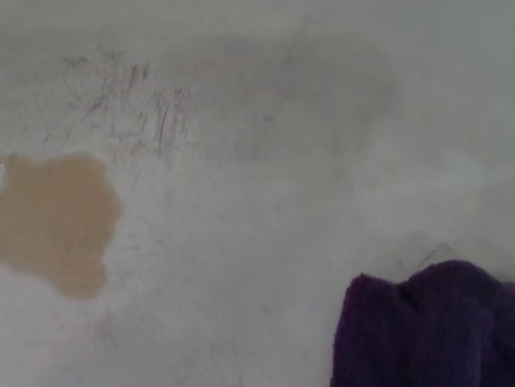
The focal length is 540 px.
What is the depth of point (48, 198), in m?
0.243
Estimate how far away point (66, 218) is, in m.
0.239
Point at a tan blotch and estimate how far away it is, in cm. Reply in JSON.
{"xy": [59, 220], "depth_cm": 23.9}
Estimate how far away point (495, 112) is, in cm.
25.4
